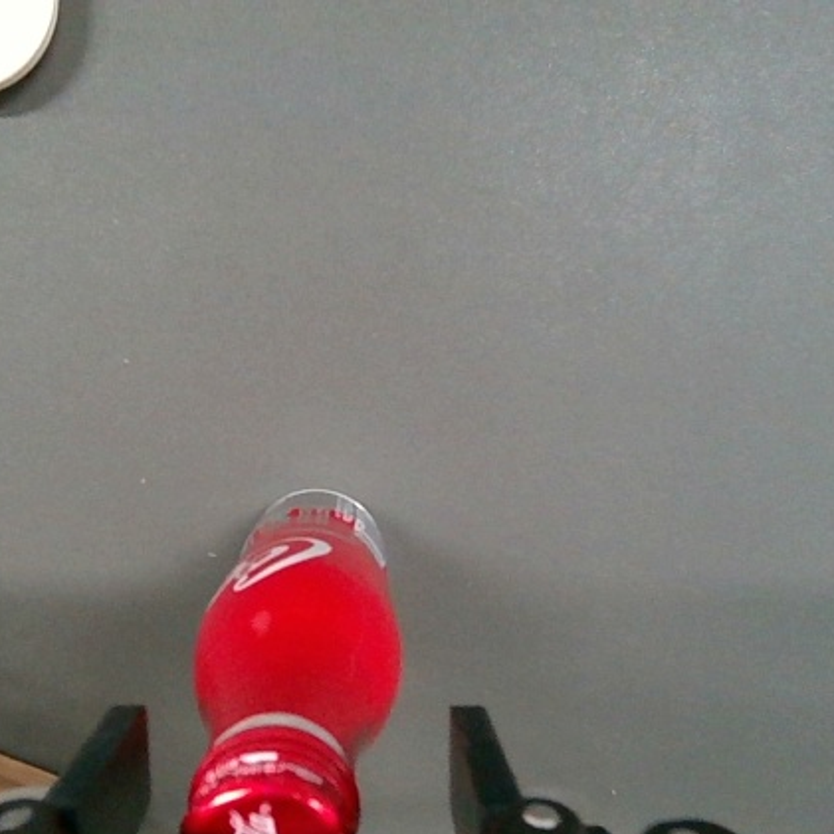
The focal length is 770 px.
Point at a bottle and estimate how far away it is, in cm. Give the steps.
Position in the image: (298, 654)
Endpoints: (199, 702), (385, 720)
Size in pixels = sqrt((385 - 199)**2 + (720 - 702)**2) = 187 px
True size ~ 4.1 cm
Distance from the camera = focal length * true size / size in pixels = 770 * 4.1 / 187 = 16.9 cm
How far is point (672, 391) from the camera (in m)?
0.29
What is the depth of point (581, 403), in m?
0.29
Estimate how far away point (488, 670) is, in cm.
30.7
